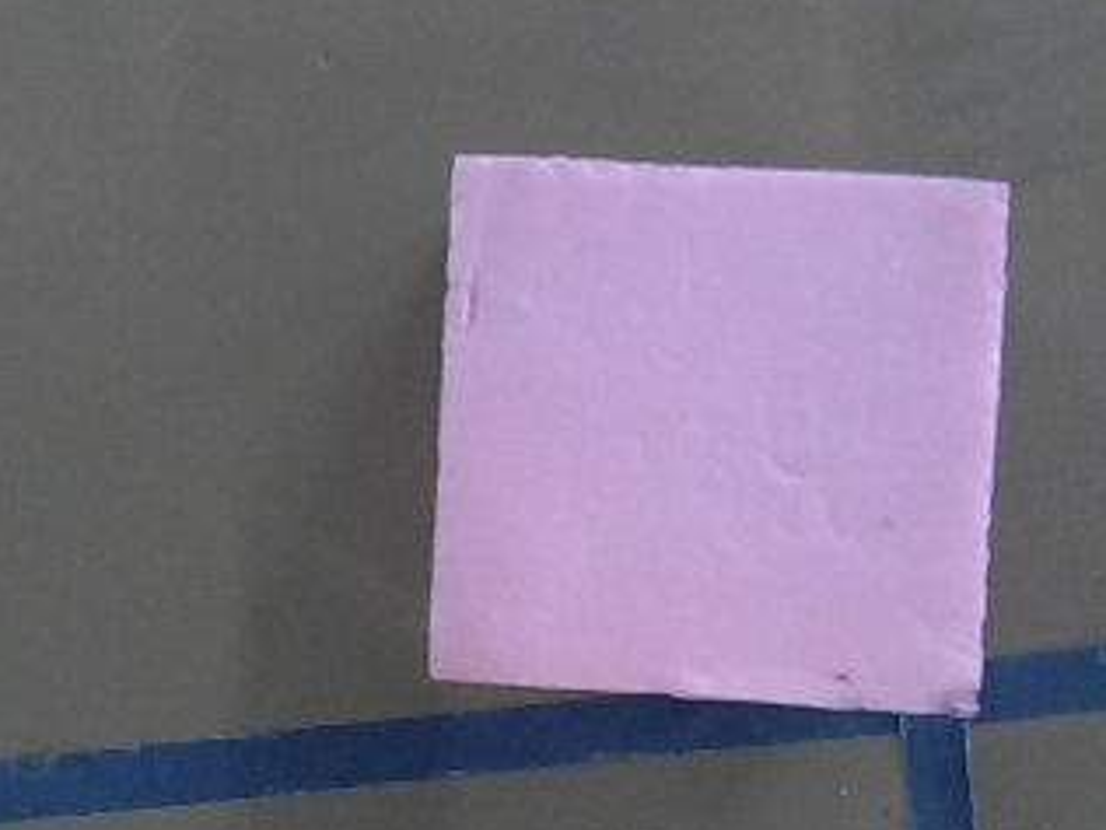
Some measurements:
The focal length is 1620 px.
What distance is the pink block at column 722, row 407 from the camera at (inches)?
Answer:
approx. 7.1 inches
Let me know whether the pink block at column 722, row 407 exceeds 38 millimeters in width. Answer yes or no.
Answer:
yes
